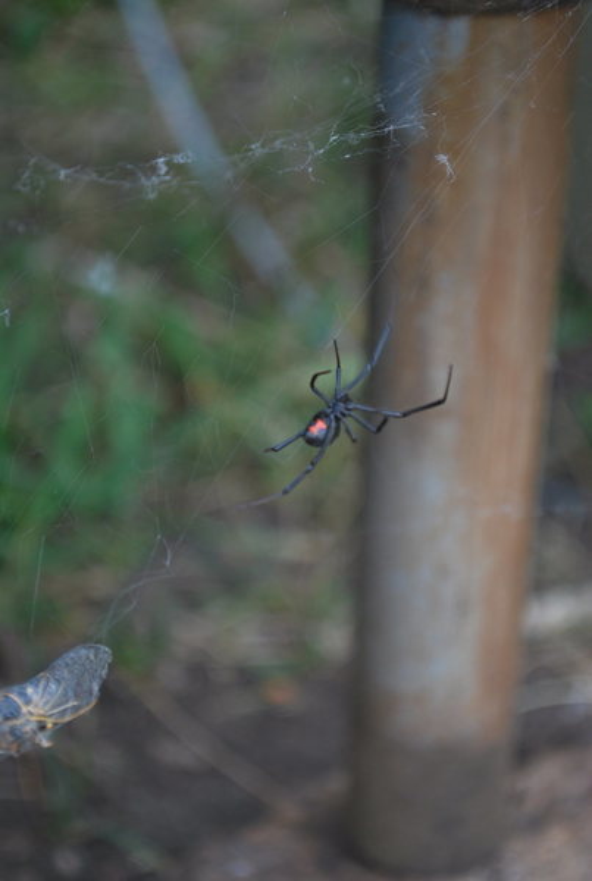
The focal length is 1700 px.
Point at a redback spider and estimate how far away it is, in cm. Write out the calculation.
Position in the image: (343, 413)
Endpoints: (247, 502), (451, 366)
Span in pixels = √((451 - 247)² + (502 - 366)²) = 245 px
Real span ≈ 4.0 cm
Depth = focal length · real span / span in pixels = 1700 · 4.0 / 245 = 27.8 cm
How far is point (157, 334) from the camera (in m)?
0.354
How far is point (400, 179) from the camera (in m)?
0.243
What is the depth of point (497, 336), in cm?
25.9
